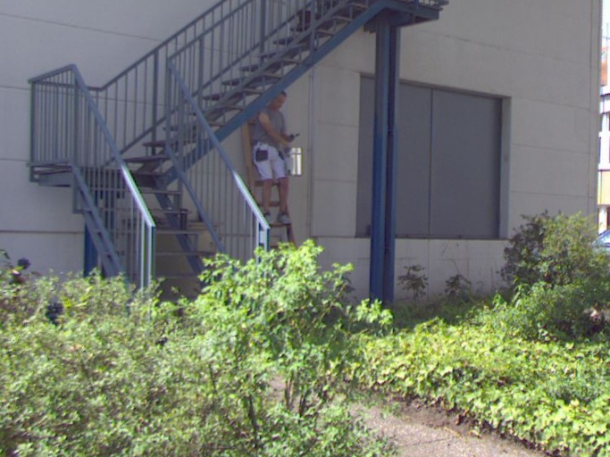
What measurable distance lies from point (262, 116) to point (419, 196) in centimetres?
327

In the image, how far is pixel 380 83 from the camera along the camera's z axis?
11886 millimetres

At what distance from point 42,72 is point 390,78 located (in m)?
4.53

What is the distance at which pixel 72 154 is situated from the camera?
10293 mm

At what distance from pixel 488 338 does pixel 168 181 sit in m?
3.99

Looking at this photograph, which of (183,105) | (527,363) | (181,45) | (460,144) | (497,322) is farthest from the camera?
(460,144)

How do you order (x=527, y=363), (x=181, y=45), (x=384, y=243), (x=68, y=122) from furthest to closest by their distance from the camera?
(x=384, y=243) → (x=181, y=45) → (x=68, y=122) → (x=527, y=363)

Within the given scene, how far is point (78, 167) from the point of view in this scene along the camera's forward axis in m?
8.52

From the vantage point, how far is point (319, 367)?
7197 millimetres

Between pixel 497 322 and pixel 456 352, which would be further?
pixel 497 322

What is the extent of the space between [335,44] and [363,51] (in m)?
1.72

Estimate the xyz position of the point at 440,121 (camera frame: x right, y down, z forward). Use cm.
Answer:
(211, -159, 1357)

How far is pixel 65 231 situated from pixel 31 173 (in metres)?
0.79

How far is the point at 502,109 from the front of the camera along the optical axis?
14336 mm

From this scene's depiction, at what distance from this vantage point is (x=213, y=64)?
36.9 feet

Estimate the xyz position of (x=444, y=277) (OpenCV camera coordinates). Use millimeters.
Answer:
(2167, 718, 13493)

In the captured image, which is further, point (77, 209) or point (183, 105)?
point (183, 105)

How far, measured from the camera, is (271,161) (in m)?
11.3

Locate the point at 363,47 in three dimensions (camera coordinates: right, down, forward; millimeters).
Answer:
(834, -2439, 12423)

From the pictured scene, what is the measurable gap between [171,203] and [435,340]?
127 inches

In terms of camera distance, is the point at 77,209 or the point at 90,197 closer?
the point at 77,209

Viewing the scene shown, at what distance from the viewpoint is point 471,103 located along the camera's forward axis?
13951 millimetres

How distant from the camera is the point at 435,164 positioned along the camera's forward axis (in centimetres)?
1355
